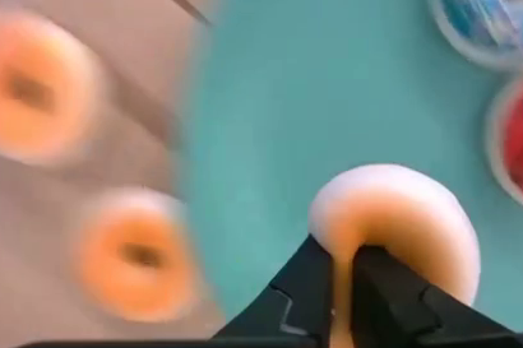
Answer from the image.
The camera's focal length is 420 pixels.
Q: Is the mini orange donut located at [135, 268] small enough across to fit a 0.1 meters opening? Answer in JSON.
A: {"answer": true}
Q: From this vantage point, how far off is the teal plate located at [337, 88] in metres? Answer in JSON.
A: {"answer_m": 0.15}
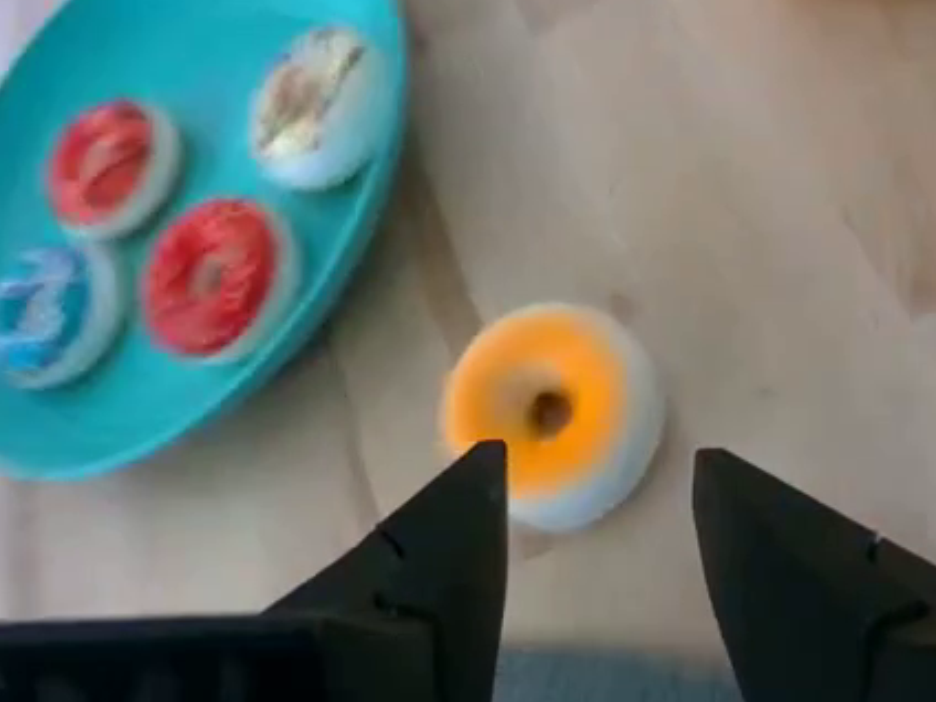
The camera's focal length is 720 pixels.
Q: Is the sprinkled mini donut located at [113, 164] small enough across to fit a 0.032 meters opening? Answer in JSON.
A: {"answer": false}
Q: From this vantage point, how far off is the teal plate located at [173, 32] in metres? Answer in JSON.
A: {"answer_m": 0.27}
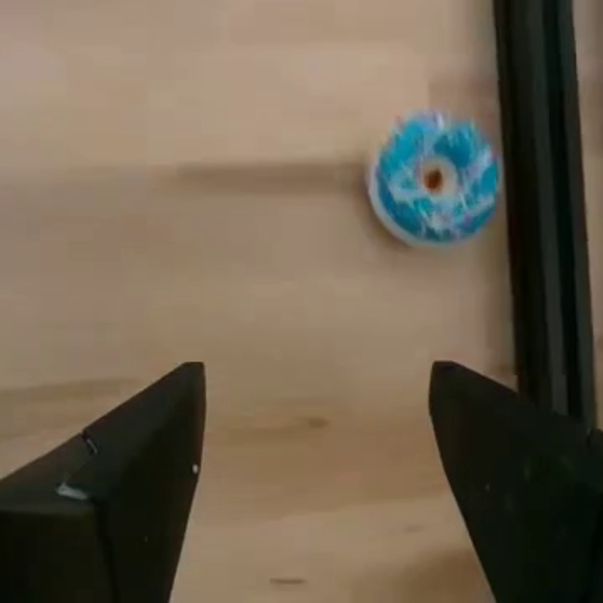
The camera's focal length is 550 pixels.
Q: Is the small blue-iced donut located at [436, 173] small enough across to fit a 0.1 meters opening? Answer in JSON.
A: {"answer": true}
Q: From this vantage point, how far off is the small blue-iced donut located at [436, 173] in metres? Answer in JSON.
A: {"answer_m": 0.20}
